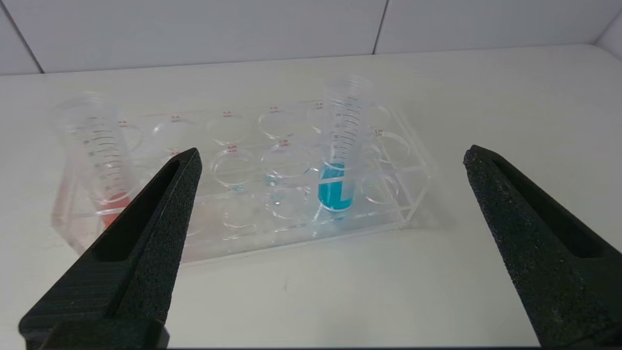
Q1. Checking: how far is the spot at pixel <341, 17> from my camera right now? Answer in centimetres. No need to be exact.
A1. I'd estimate 41 centimetres.

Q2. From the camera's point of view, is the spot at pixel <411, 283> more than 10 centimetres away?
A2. Yes

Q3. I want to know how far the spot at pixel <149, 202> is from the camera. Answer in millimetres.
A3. About 90 millimetres.

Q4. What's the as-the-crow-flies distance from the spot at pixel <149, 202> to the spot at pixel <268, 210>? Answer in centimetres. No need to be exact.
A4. Approximately 20 centimetres.

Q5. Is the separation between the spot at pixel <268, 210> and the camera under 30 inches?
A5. Yes

